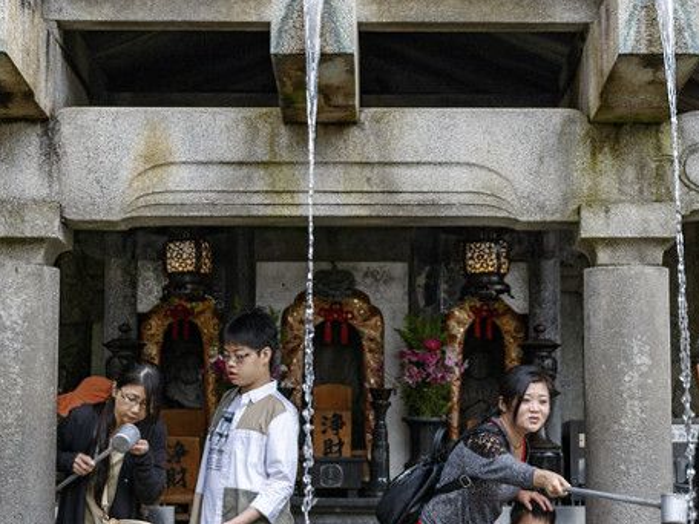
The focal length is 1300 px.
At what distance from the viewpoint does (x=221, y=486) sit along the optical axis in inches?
245

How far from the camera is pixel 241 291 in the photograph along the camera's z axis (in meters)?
10.2

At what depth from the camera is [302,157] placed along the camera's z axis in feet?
21.4

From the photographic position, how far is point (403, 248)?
1039cm

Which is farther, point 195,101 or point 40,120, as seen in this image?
point 195,101

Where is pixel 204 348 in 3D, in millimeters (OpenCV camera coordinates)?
(-1115, 667, 10024)

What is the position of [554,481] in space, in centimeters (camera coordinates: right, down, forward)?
(94, 101, 596)

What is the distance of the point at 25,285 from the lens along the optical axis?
255 inches

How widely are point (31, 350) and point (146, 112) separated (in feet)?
4.31

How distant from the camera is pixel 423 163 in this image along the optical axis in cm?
652

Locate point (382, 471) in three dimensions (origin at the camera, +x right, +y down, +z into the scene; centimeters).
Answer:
(25, 157, 978)

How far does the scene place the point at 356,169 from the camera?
6.50m

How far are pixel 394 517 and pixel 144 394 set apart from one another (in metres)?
1.39

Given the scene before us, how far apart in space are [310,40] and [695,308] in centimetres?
545

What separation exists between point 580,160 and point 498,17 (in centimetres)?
82

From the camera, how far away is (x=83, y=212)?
6.50m

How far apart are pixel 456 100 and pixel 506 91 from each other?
36 cm

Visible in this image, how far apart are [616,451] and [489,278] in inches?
137

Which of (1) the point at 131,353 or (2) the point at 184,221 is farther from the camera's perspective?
(1) the point at 131,353

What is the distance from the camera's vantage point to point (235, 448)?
619 centimetres
